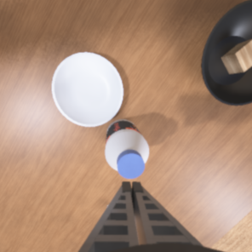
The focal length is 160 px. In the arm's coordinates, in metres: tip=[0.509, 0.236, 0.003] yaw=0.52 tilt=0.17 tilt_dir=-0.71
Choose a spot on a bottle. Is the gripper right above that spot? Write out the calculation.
Bottle: at (126, 145)
Spot straight below the gripper: (124, 162)
Error right in the image ≈ 0.004 m
Error up in the image ≈ 0.013 m
Image right, in the arm's axes = (cos(yaw), sin(yaw)) = (cos(0.52), sin(0.52)) = (0.868, 0.497)
Image up, in the arm's axes = (-sin(yaw), cos(yaw)) = (-0.497, 0.868)
Move = error right × image right + error up × image up = 0.004 × (0.868, 0.497) + 0.013 × (-0.497, 0.868) = (-0.003, 0.013) m
Target = tip + move = (0.509, 0.236) + (-0.003, 0.013) = (0.506, 0.249) m
Distance to move = √((-0.003)² + 0.013²) = 0.013 m
Lined up (within 0.02 m)? 0.013 < 0.02, so yes
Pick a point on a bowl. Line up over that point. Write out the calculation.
Bowl: at (87, 89)
Spot straight below the gripper: (124, 162)
Error right in the image ≈ -0.053 m
Error up in the image ≈ 0.072 m
Image right, in the arm's axes = (cos(yaw), sin(yaw)) = (cos(0.52), sin(0.52)) = (0.868, 0.497)
Image up, in the arm's axes = (-sin(yaw), cos(yaw)) = (-0.497, 0.868)
Move = error right × image right + error up × image up = -0.053 × (0.868, 0.497) + 0.072 × (-0.497, 0.868) = (-0.082, 0.036) m
Target = tip + move = (0.509, 0.236) + (-0.082, 0.036) = (0.427, 0.272) m
Distance to move = √((-0.082)² + 0.036²) = 0.090 m
Lined up to begin with (within 0.02 m)? 0.090 ≥ 0.02, so no
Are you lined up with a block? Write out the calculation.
Block: at (242, 56)
Spot straight below the gripper: (124, 162)
Error right in the image ≈ 0.175 m
Error up in the image ≈ 0.125 m
Image right, in the arm's axes = (cos(yaw), sin(yaw)) = (cos(0.52), sin(0.52)) = (0.868, 0.497)
Image up, in the arm's axes = (-sin(yaw), cos(yaw)) = (-0.497, 0.868)
Move = error right × image right + error up × image up = 0.175 × (0.868, 0.497) + 0.125 × (-0.497, 0.868) = (0.090, 0.195) m
Target = tip + move = (0.509, 0.236) + (0.090, 0.195) = (0.599, 0.431) m
Distance to move = √(0.090² + 0.195²) = 0.215 m
Lined up (within 0.02 m)? 0.215 ≥ 0.02, so no
